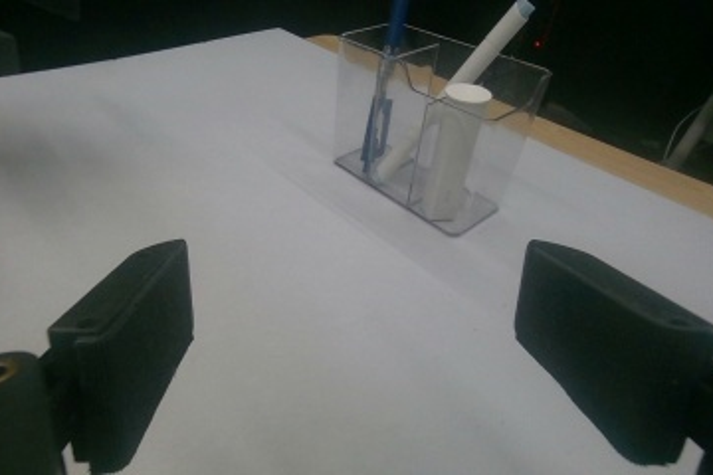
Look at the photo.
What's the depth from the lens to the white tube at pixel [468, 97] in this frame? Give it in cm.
25.0 centimeters
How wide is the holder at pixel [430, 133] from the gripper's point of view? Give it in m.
0.133 meters
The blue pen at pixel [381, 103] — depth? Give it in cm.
29.0 centimeters
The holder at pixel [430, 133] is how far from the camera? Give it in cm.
26.8 centimeters
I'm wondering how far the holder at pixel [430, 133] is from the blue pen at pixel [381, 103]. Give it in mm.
43 millimeters
